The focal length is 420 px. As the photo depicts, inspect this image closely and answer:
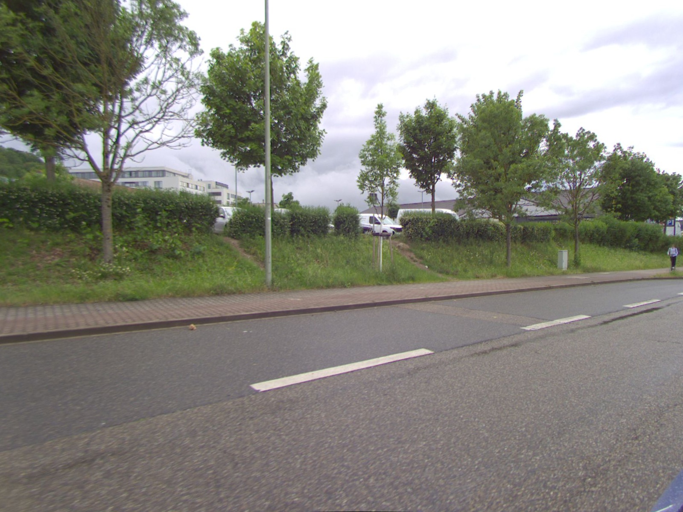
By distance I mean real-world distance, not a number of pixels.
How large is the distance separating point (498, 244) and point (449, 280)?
38.0 ft

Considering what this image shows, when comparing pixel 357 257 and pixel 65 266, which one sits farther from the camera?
pixel 357 257

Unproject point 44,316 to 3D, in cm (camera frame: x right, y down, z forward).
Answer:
(-545, 108, 812)

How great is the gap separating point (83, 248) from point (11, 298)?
3269 mm

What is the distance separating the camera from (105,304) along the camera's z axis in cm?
956

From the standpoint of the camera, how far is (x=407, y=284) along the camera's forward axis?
48.7 feet

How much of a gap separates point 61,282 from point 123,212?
10.7ft

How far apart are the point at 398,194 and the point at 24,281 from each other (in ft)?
38.3

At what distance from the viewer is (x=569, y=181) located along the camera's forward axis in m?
26.7

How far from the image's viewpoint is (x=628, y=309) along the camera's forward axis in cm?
1116

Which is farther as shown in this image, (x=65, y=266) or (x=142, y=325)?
(x=65, y=266)

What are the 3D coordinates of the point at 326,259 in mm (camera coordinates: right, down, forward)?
(-577, 119, 17000)

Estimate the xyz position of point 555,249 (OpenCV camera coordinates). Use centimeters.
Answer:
(1578, -43, 3038)

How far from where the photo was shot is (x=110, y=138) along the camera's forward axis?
1072cm

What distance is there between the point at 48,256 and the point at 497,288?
44.3 feet

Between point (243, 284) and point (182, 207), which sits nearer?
point (243, 284)

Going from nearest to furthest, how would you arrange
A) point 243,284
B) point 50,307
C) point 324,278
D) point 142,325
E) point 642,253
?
point 142,325
point 50,307
point 243,284
point 324,278
point 642,253

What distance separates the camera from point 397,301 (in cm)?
1129

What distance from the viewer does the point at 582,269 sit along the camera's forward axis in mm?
25299

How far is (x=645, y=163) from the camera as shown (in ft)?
155

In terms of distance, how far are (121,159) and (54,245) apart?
10.8ft

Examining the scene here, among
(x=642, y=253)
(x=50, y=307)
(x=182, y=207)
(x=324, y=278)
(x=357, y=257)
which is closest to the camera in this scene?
(x=50, y=307)

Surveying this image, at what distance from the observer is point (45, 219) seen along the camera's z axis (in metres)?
12.6
